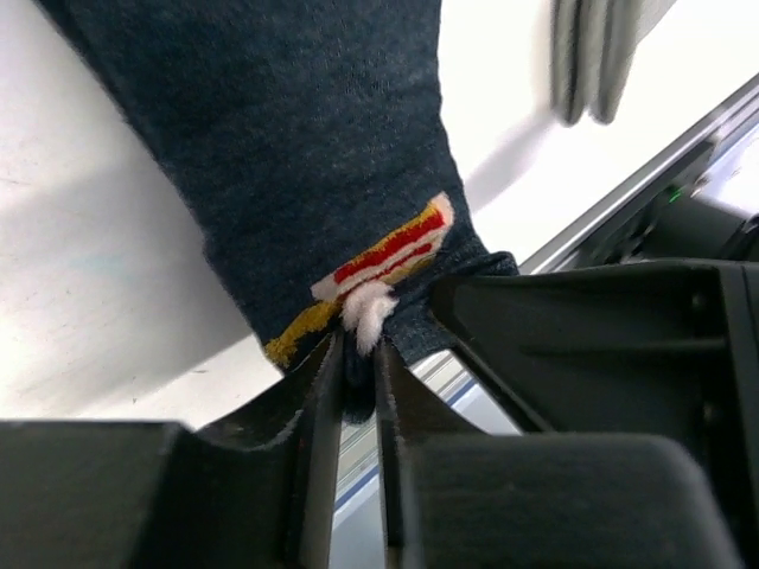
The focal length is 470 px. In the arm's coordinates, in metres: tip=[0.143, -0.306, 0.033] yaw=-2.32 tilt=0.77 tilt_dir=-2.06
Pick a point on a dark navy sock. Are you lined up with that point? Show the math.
Dark navy sock: at (288, 113)
Spot straight below the gripper: (311, 303)
Error right in the picture ≈ -0.007 m
Error up in the picture ≈ 0.071 m
Picture right, in the arm's axes = (cos(yaw), sin(yaw)) = (cos(-2.32), sin(-2.32)) = (-0.681, -0.732)
Picture up, in the arm's axes = (-sin(yaw), cos(yaw)) = (0.732, -0.681)
Move = error right × picture right + error up × picture up = -0.007 × (-0.681, -0.732) + 0.071 × (0.732, -0.681) = (0.057, -0.043) m
New position = tip + move = (0.143, -0.306) + (0.057, -0.043) = (0.200, -0.349) m
Length of the move = √(0.057² + (-0.043)²) = 0.071 m
Lined up (within 0.02 m)? 0.071 ≥ 0.02, so no
